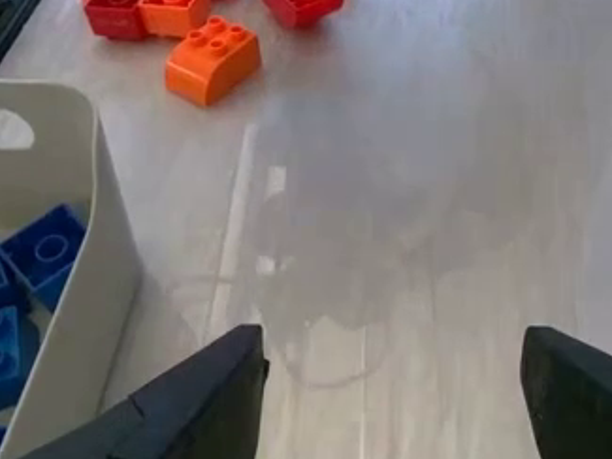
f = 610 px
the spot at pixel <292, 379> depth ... 23.3 cm
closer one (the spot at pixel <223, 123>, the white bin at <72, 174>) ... the white bin at <72, 174>
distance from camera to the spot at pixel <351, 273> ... 26.2 cm
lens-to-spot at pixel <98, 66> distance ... 36.5 cm
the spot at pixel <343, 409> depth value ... 22.4 cm
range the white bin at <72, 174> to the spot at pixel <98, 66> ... 14.2 cm
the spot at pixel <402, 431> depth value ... 21.6 cm
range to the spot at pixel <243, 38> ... 33.6 cm
